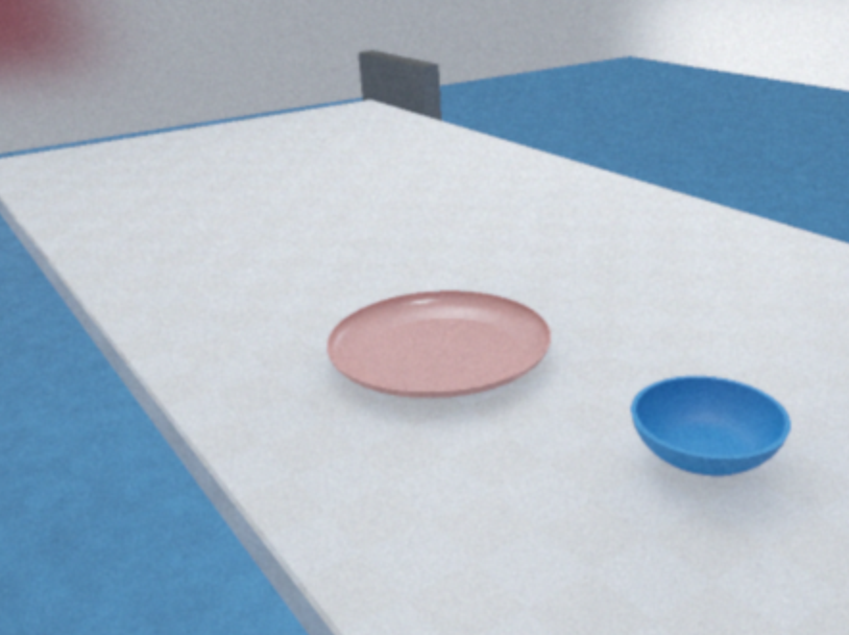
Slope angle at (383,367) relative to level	0°
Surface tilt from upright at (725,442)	89°
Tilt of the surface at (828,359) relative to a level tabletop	0°
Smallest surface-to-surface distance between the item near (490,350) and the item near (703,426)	8 centimetres
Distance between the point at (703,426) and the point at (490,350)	15 centimetres
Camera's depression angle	25°
